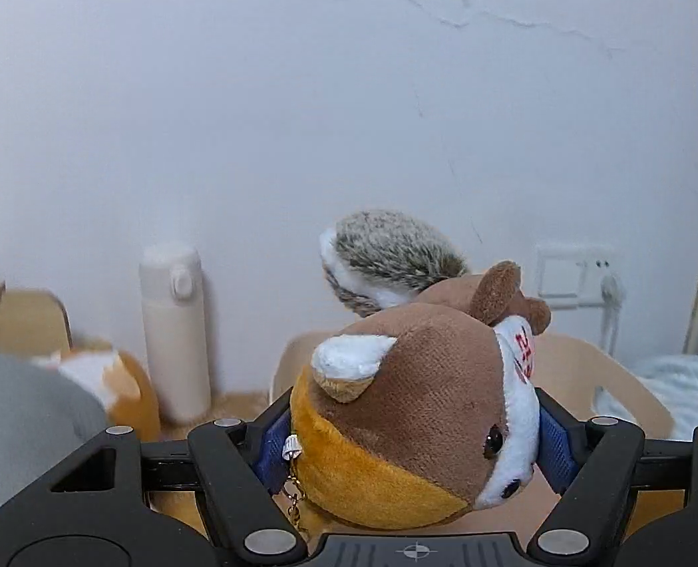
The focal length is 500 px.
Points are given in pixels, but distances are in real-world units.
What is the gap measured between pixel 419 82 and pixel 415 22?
71 mm

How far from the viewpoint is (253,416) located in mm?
528

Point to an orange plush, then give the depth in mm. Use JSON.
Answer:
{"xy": [113, 382], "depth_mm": 375}

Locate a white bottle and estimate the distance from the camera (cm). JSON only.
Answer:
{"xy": [176, 329], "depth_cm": 46.8}

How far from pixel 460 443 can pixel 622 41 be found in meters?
0.692

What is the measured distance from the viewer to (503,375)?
4.36 inches

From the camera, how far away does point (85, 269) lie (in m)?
0.490

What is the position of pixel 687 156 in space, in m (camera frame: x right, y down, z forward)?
(0.539, -0.210, 0.649)

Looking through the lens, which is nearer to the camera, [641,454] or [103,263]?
[641,454]

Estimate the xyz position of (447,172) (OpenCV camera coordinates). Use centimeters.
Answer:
(11.3, -12.9, 56.2)

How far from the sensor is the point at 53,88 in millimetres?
426

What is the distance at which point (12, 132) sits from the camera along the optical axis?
1.394 feet

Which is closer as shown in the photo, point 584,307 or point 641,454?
point 641,454

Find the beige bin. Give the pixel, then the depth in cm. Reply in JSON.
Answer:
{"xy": [639, 395], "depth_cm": 35.9}

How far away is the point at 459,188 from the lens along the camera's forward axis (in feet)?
1.876

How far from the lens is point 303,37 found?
47.8cm

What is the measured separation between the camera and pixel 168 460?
92 millimetres

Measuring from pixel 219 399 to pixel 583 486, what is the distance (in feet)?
1.742

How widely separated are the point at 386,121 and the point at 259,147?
0.142 meters
